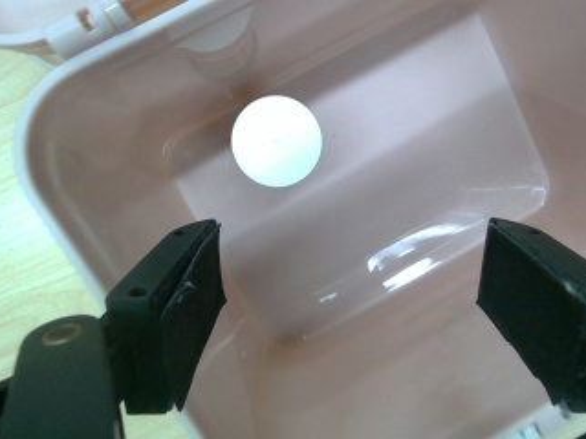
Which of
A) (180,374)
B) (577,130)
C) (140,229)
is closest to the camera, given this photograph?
(180,374)

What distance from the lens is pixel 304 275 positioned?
0.242 metres

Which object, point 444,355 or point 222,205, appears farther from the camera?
point 222,205

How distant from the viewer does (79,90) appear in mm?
110

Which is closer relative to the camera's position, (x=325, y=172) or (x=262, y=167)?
(x=262, y=167)

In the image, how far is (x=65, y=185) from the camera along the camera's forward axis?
0.382ft

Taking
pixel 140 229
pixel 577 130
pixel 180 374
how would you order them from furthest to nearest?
pixel 577 130 > pixel 140 229 > pixel 180 374

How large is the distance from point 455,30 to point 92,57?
0.206m

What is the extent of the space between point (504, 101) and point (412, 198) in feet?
0.268

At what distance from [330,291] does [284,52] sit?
0.143 meters

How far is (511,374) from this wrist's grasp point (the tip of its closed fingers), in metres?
0.088

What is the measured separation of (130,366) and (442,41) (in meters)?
0.235

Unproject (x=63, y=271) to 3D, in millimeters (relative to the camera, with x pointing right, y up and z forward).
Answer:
(-130, -30, 232)

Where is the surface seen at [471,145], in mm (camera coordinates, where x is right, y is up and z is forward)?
(110, 46, 238)

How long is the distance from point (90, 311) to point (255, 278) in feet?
0.318

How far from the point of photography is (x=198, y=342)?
0.088 m

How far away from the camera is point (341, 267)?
0.243m

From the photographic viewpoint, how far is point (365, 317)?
24.4cm

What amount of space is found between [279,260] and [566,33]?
193mm

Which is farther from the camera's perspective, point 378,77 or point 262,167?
point 378,77

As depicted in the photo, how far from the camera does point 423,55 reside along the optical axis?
228mm

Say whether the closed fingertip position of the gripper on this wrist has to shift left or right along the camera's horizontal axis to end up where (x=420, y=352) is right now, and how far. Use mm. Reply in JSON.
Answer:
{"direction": "right", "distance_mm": 44}

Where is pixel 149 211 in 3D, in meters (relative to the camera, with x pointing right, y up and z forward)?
(-0.062, 0.004, 0.174)

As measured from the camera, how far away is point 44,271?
23.1 centimetres

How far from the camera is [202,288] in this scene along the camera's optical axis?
90 millimetres

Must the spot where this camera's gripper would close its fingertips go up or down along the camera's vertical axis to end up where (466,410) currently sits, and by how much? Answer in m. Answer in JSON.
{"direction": "down", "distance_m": 0.062}

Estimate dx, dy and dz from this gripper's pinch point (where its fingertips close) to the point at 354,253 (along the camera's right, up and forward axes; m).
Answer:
(0.022, -0.013, 0.130)
